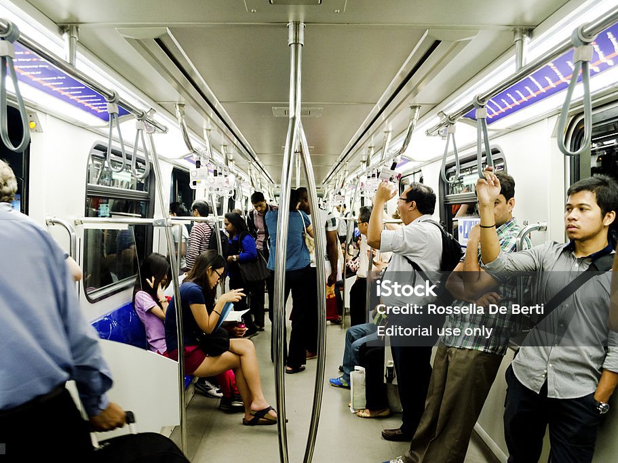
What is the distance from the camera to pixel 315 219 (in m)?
1.43

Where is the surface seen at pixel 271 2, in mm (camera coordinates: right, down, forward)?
(-115, -704, 1251)

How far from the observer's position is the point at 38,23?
4.45 feet

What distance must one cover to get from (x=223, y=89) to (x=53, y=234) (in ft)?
4.50

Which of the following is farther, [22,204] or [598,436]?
[22,204]

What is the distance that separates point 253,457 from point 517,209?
2422mm

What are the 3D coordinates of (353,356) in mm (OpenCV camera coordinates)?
(357, 1005, 3282)

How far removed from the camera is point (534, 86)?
2277 millimetres

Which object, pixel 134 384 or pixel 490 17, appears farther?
pixel 134 384

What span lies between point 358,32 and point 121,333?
8.56 ft

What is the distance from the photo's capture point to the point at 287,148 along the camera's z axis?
136cm

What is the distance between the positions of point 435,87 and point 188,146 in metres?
1.40

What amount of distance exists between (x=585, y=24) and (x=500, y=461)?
90.8 inches

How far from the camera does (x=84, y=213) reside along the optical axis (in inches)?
113

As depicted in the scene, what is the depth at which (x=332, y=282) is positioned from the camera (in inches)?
179

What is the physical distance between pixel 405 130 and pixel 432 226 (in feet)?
3.27

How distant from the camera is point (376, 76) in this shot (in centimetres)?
188

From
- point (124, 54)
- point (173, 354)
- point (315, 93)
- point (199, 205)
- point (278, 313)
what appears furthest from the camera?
point (199, 205)

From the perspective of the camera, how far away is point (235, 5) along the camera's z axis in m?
1.27

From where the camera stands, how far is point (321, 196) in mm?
9276

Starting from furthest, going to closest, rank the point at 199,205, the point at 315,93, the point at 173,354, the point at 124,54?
the point at 199,205, the point at 173,354, the point at 315,93, the point at 124,54

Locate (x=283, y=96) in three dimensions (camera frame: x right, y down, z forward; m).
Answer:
(-0.14, -0.72, 2.17)

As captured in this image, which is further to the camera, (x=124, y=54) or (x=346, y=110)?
(x=346, y=110)
